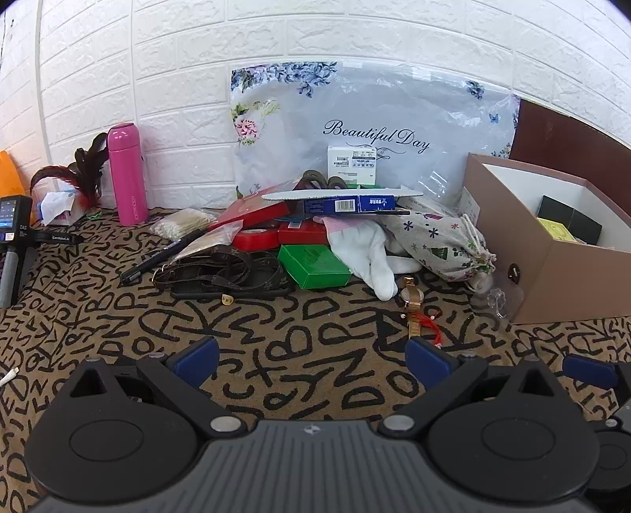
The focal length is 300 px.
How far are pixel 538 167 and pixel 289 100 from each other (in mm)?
463

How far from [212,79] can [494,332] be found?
0.56 meters

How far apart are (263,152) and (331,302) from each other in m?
0.30

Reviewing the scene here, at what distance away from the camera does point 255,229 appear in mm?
409

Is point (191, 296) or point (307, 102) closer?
point (191, 296)

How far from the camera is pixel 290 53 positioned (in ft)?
1.27

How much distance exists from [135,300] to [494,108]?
610 mm

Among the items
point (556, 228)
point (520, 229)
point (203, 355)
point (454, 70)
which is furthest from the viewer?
point (454, 70)

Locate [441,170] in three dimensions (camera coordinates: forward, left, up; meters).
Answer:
(0.447, -0.222, 0.165)

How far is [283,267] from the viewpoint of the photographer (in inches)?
13.91

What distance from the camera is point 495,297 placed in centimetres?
28.0

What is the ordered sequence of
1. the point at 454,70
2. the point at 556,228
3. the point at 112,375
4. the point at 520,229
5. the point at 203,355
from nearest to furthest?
the point at 112,375
the point at 203,355
the point at 520,229
the point at 556,228
the point at 454,70

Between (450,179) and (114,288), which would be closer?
(114,288)

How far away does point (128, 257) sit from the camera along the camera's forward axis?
393mm

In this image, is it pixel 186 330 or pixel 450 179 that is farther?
pixel 450 179

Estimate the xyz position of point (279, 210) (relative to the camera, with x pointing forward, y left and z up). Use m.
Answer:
(0.383, 0.043, 0.075)

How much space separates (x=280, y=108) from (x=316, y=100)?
60mm

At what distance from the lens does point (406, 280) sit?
34.2 centimetres

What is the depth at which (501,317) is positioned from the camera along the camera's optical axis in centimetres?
27.0

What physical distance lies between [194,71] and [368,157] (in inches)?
13.64

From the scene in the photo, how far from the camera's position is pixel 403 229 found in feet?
1.08

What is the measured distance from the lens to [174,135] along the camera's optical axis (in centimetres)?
47.7

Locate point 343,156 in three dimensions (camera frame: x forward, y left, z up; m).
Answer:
(0.435, -0.051, 0.174)
